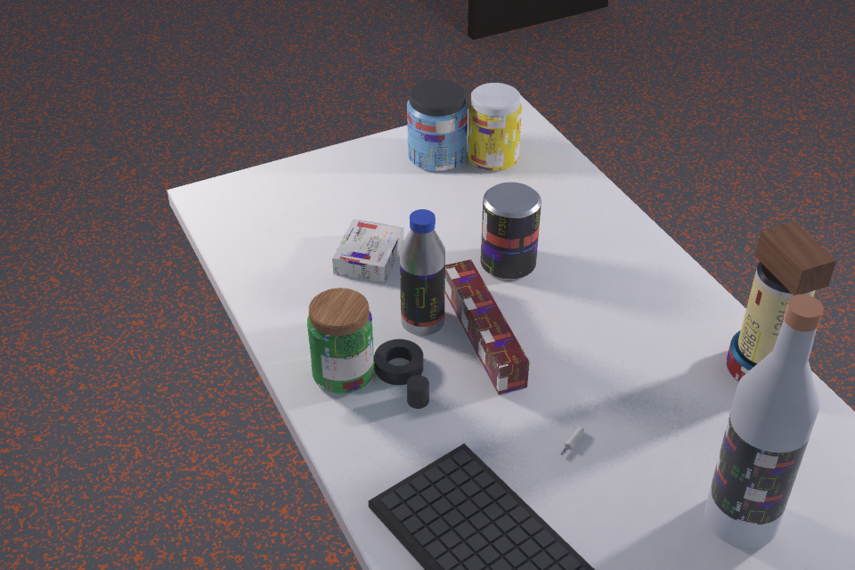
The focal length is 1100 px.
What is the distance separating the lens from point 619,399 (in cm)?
128.6

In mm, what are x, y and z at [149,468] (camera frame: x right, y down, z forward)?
(-519, 343, 2060)

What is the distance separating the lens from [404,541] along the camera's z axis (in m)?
1.123

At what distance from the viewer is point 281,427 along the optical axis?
2.135m

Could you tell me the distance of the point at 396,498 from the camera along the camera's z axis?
1157 millimetres

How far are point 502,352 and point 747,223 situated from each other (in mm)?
1510

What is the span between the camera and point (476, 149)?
5.284 ft

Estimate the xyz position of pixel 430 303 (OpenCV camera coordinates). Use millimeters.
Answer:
(4, 22, 1334)

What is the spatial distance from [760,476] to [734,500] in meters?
0.049

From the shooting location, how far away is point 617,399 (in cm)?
128.6

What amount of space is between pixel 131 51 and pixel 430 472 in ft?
7.872

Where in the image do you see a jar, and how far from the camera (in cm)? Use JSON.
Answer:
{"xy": [494, 126], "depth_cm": 157.2}

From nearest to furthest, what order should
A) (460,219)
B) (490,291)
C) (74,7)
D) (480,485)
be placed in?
(480,485)
(490,291)
(460,219)
(74,7)

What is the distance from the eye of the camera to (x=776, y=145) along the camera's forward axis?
286.4cm

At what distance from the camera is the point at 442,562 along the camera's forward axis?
1098mm

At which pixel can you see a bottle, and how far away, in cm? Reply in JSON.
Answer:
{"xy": [767, 435], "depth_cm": 102.0}

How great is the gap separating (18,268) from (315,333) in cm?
149.1

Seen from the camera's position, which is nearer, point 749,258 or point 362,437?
point 362,437

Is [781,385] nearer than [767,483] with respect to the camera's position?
Yes
